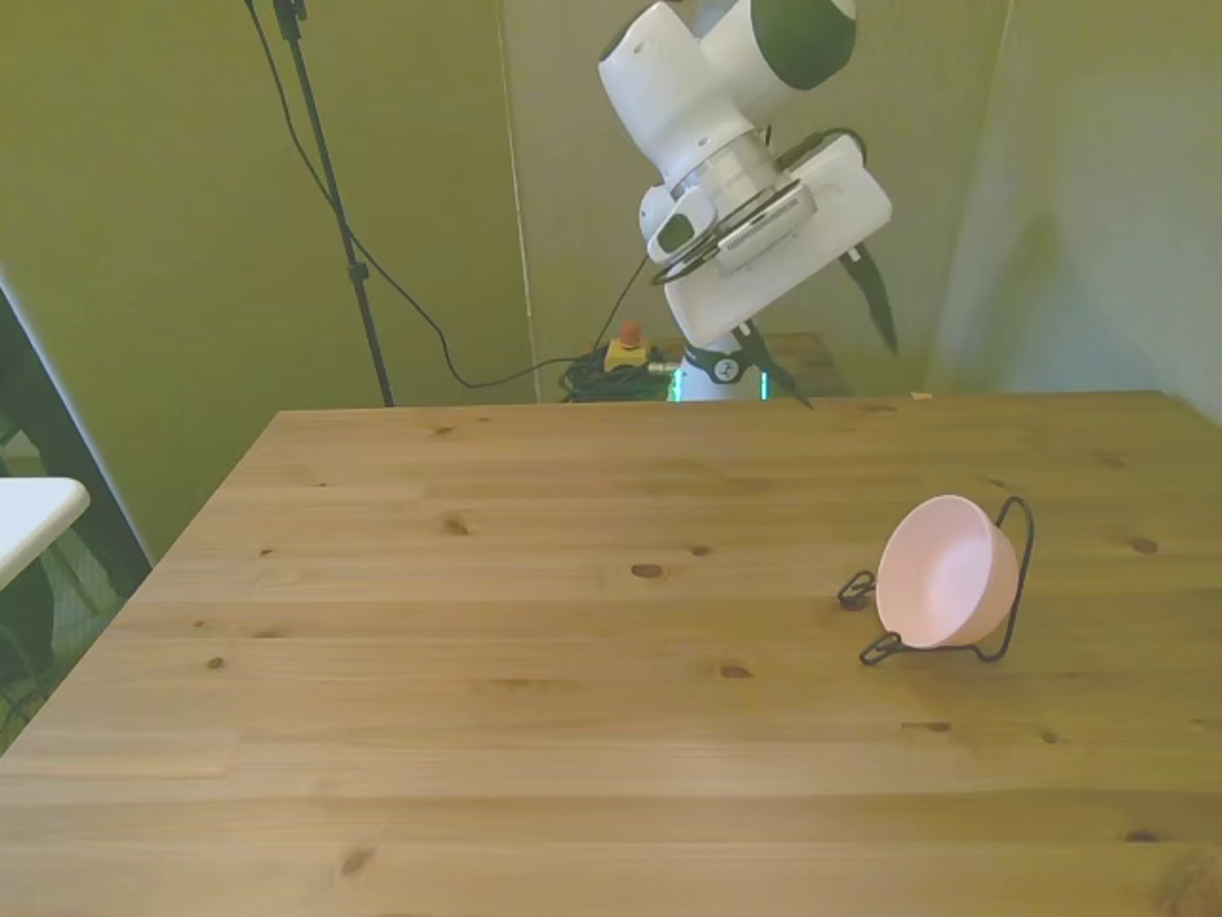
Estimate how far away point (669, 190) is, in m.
0.640
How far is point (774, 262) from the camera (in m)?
0.640
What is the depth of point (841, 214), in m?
0.624
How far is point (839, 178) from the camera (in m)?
0.617
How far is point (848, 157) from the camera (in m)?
0.613
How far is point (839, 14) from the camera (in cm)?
59.7
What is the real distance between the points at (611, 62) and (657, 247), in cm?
14.9
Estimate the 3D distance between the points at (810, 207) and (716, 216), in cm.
8.1
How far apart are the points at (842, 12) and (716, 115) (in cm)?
12.8
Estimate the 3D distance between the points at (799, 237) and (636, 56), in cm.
19.3
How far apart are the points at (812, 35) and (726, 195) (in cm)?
13.9
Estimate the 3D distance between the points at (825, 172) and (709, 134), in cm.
10.1
